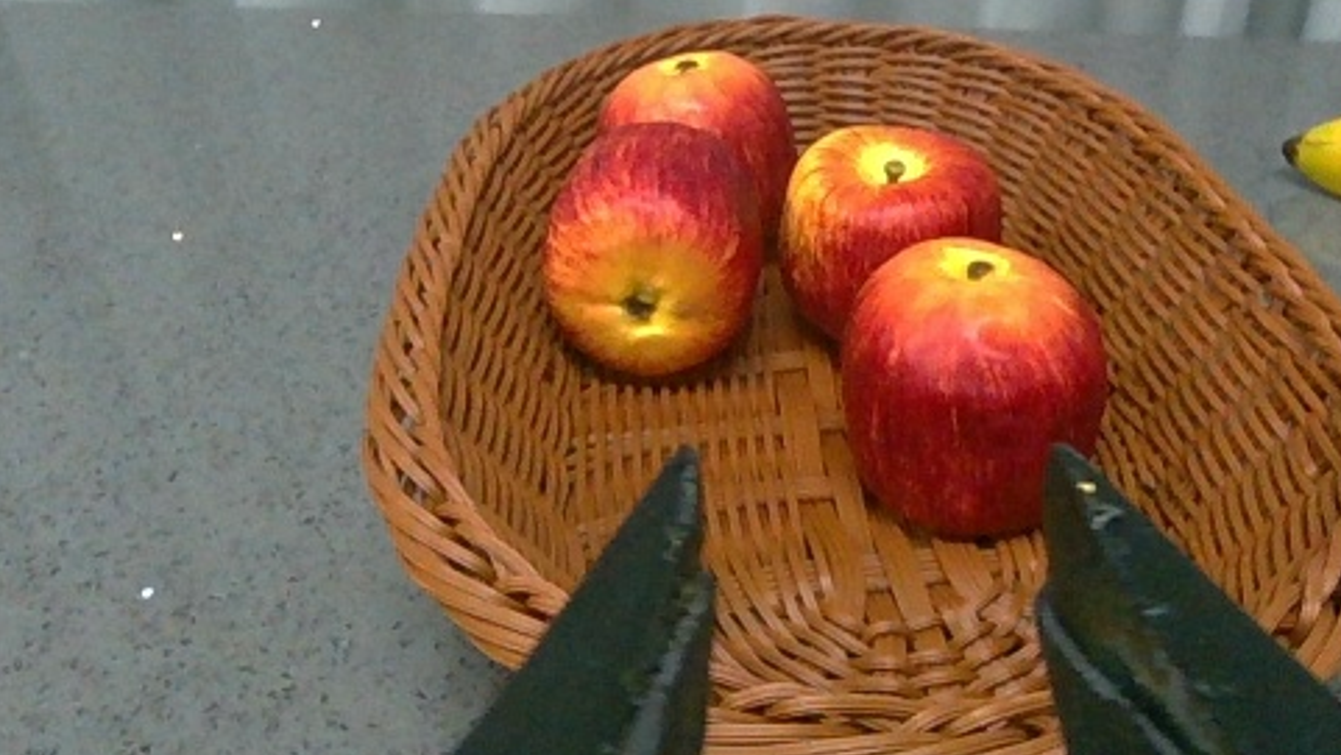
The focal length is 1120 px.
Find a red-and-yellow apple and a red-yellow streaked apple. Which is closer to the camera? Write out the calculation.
Red-and-yellow apple: pixel (971, 352), depth ≈ 25.9 cm
Red-yellow streaked apple: pixel (874, 188), depth ≈ 33.0 cm
Depths: 25.9 < 33.0
Closer: red-and-yellow apple
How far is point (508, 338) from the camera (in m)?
0.317
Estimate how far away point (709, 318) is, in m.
0.323
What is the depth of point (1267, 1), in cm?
67.6
